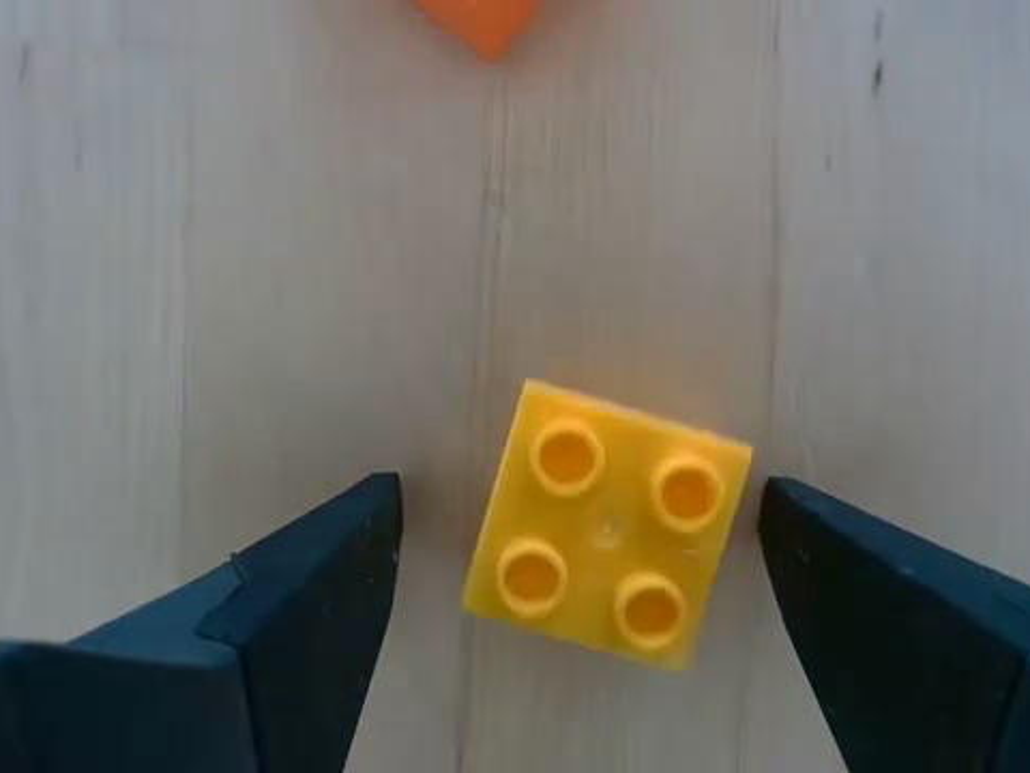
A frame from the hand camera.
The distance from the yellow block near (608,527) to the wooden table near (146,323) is 7.8 centimeters.
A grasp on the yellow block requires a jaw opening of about 3.1 centimeters.
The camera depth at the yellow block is 9.0 centimeters.
